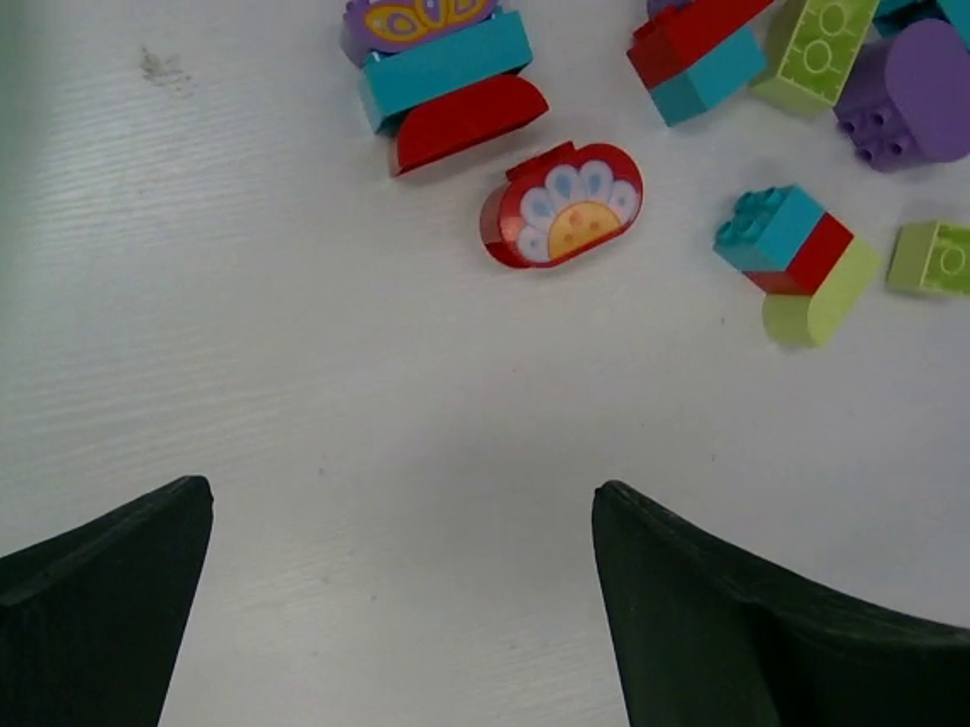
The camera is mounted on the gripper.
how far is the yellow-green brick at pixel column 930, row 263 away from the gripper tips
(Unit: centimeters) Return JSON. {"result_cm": 30.8}
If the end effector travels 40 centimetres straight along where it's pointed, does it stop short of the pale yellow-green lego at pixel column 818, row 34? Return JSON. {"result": false}
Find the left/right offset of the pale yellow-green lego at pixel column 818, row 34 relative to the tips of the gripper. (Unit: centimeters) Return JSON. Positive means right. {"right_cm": 17.3}
